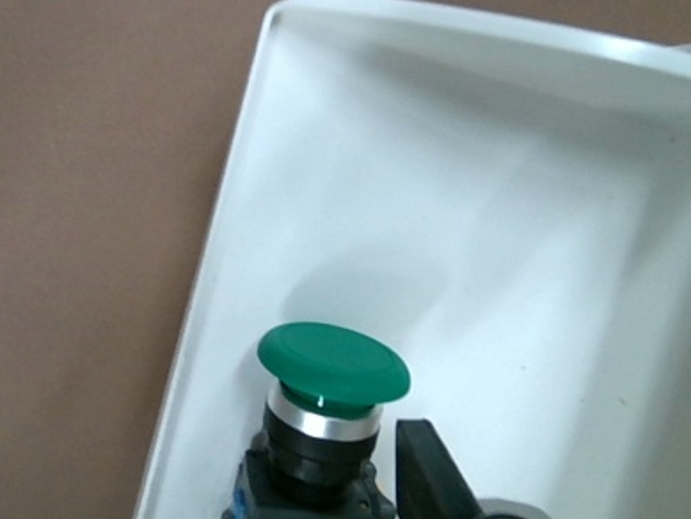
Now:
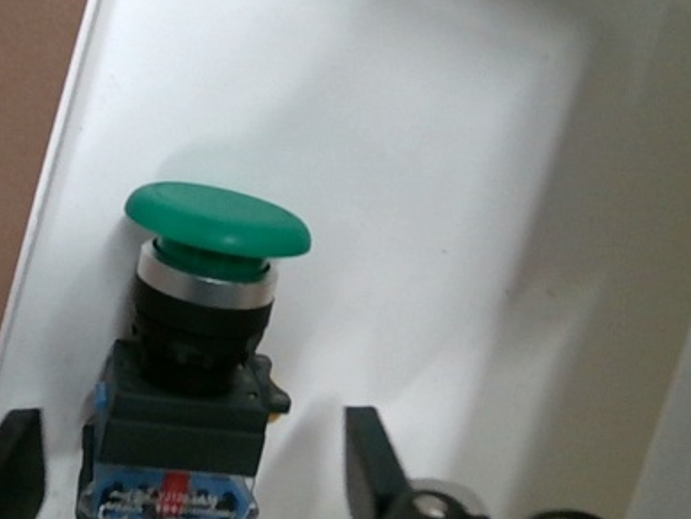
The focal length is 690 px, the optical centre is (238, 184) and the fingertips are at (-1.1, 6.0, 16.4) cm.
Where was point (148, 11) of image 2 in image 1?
[268, 184]
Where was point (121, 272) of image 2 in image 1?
[249, 393]
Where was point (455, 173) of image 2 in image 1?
[531, 301]
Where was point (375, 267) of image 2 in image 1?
[462, 383]
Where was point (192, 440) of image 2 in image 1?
out of view
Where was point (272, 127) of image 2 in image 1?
[371, 271]
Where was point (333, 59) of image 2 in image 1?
[422, 212]
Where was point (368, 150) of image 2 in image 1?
[454, 286]
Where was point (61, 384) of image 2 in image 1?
[200, 485]
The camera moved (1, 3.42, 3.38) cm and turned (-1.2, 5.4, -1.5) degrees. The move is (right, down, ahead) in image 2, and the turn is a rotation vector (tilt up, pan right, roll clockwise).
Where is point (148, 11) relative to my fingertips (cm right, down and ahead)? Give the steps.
Match in image 1: (268, 184)
Lens distortion: small
Corrected for the turn = (268, 184) rotated by (1.2, -5.4, 1.5) degrees = (203, 169)
Disparity in y = 169 − 11 = 158 px
Pixels from centre = 169 − 184 = -15 px
Depth = (focal length × move down − pixels from centre × move ahead) ÷ disparity = (690 × 3.42 − (-15) × 3.38) ÷ 158 = (2359.8 − (-50.7)) ÷ 158 = 2410.5 ÷ 158 = 15.3 cm
Right of the camera = (x − centre x) × depth ÷ focal length = (148 − 238) × 15.3 ÷ 690 = -2.0 cm
Down from the camera = (y − centre y) × depth ÷ focal length = (11 − 184) × 15.3 ÷ 690 = -3.8 cm
From the fingertips = (right, down, depth) − fingertips = (-2.0, -3.8, 15.3) − (-1.1, 6.0, 16.4) = (-0.9, -9.8, -1.1) cm
Between the fingers? no
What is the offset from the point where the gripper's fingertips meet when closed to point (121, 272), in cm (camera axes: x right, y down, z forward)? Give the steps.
Match in image 1: (249, 393)
Lens distortion: small
Corrected for the turn = (249, 393) rotated by (1.2, -5.4, 1.5) degrees = (179, 377)
Disparity in y = 377 − 272 = 105 px
Pixels from centre = 377 − 184 = 193 px
Depth = (focal length × move down − pixels from centre × move ahead) ÷ disparity = (690 × 3.42 − 193 × 3.38) ÷ 105 = (2359.8 − 652.34) ÷ 105 = 1707.46 ÷ 105 = 16.3 cm
Right of the camera = (x − centre x) × depth ÷ focal length = (121 − 238) × 16.3 ÷ 690 = -2.8 cm
Down from the camera = (y − centre y) × depth ÷ focal length = (272 − 184) × 16.3 ÷ 690 = 2.1 cm
From the fingertips = (right, down, depth) − fingertips = (-2.8, 2.1, 16.3) − (-1.1, 6.0, 16.4) = (-1.7, -3.9, -0.1) cm
Between the fingers? no
